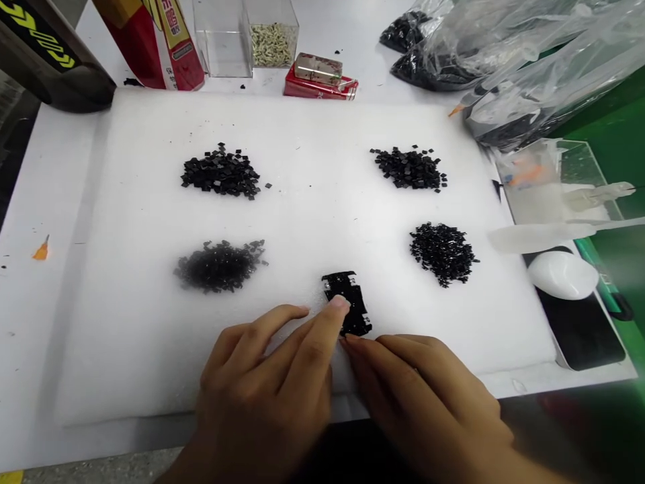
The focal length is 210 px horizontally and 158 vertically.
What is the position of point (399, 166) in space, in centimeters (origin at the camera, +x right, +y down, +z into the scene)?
(8.0, -10.6, 23.7)

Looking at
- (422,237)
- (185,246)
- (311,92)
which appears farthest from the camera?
(311,92)

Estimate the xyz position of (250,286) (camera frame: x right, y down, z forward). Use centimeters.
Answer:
(-6.2, 5.1, 17.3)

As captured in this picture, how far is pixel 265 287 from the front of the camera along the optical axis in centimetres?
17.7

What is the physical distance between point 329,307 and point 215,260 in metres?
0.10

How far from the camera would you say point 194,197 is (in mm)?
181

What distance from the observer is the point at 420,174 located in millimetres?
240

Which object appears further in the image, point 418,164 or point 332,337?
point 418,164

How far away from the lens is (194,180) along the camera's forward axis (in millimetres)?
182

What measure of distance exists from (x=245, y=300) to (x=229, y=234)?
7.8 cm

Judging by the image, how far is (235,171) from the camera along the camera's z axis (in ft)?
0.61

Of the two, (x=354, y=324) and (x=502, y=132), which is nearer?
(x=354, y=324)

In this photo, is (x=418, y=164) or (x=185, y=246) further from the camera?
(x=418, y=164)

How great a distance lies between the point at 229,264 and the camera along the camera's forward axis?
0.550 ft

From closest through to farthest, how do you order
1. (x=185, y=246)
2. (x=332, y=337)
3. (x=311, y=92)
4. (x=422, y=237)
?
(x=332, y=337)
(x=185, y=246)
(x=422, y=237)
(x=311, y=92)

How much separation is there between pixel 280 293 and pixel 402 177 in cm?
20.2

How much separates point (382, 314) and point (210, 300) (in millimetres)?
149

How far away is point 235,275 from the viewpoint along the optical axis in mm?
171

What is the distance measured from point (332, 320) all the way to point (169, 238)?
15.9 cm

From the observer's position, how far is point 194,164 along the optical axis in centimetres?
18.3

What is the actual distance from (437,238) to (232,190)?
20.9 centimetres

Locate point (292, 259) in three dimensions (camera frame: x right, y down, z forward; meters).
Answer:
(-0.029, 0.021, 0.189)

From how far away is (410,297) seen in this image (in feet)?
0.67
